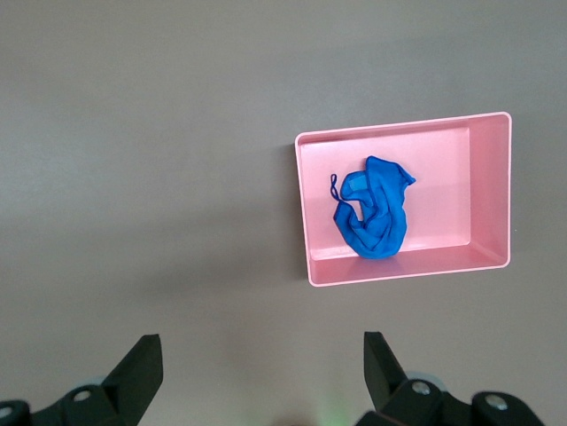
The 3D distance between pixel (204,156) and the pink bin seen at (400,266) comes to 39.4 centimeters.
The camera is separated from the trash seen at (376,213) by 59.9 centimeters.
Relative to the camera, the pink bin seen at (400,266) sits at a depth of 58.9 centimeters.
Relative to the camera, pixel (73,93) sits at a depth of 59.6 centimeters.
The range from the camera to pixel (251,27) is 57.2 centimeters.
Looking through the camera, pixel (265,51) is about 57.9 centimeters away.
